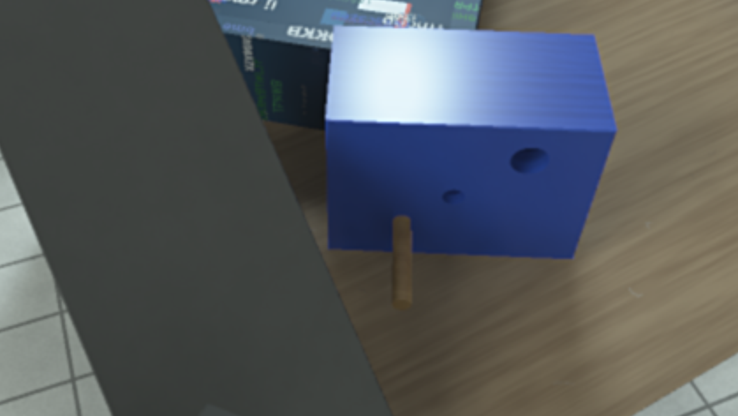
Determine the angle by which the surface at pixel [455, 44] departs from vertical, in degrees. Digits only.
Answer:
90
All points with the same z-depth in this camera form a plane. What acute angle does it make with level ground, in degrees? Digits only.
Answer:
39
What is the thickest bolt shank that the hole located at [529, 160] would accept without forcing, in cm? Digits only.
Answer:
1
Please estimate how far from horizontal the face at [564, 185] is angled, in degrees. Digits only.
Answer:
90
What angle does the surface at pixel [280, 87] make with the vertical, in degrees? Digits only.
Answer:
0
